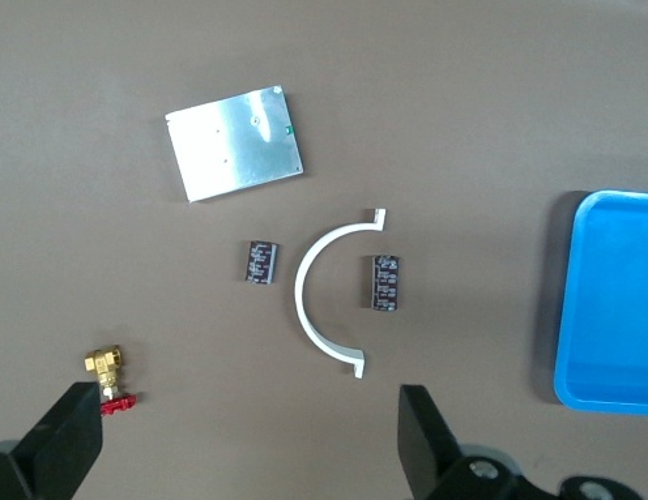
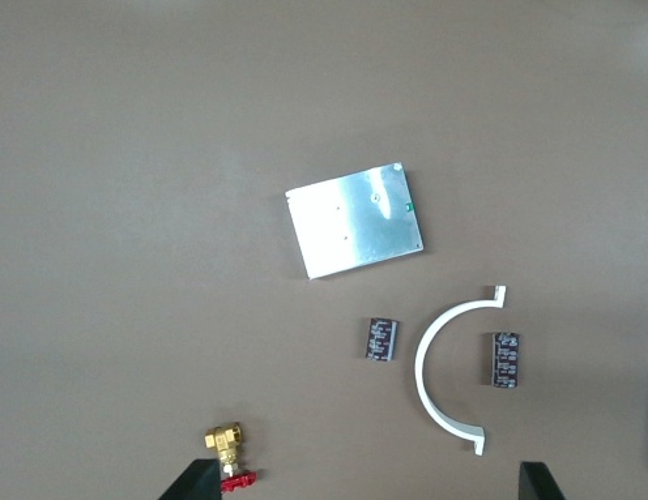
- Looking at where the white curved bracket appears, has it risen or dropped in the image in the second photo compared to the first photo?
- Dropped.
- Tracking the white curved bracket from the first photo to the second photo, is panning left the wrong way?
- Yes.
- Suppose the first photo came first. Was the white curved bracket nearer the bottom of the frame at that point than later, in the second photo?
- No.
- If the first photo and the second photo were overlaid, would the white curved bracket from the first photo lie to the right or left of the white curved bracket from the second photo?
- Left.
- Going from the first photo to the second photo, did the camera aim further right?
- No.
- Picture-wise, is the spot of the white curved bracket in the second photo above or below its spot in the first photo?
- Below.
